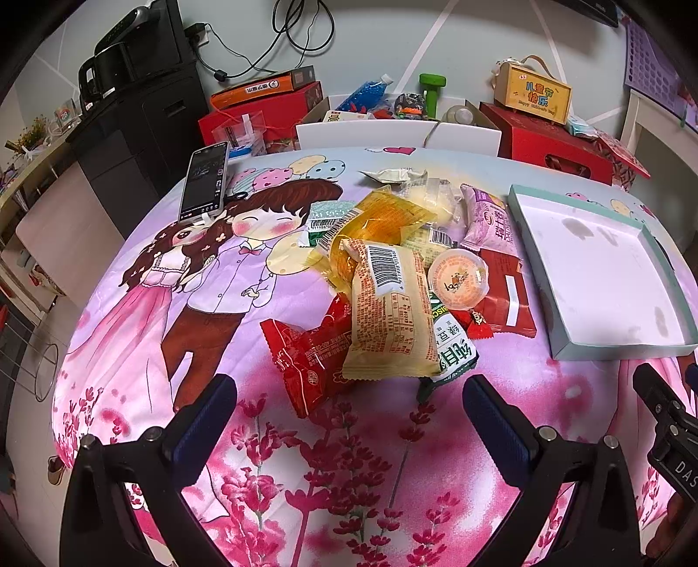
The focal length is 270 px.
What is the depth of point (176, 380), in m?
0.20
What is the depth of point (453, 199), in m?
0.25
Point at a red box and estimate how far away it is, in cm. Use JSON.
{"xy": [534, 140], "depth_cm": 39.5}
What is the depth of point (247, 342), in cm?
21.6
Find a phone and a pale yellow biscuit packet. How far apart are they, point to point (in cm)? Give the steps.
Phone: pixel (204, 186), depth ≈ 35.1 cm
Pale yellow biscuit packet: pixel (393, 341), depth ≈ 14.6 cm
Gap across the image ≈ 32.2 cm
Depth gap = 35.1 − 14.6 = 20.5 cm
Straight-line distance = √(gap across the image² + depth gap²) = √(32.2² + 20.5²) = 38.2 cm
